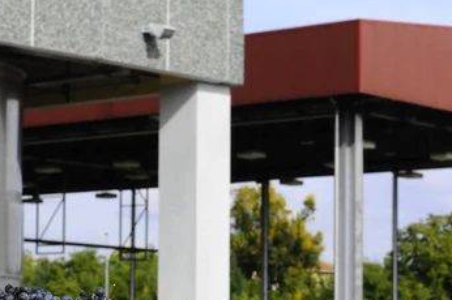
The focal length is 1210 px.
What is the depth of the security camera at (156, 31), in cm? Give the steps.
Opposite edges: (142, 27), (173, 34)
Actual size: about 31.3 cm
Apparent size = sqrt((173 - 142)^2 + (34 - 27)^2) = 32 px
Distance = focal length * actual size / apparent size = 1210 * 31.3 / 32 = 1183.5 cm
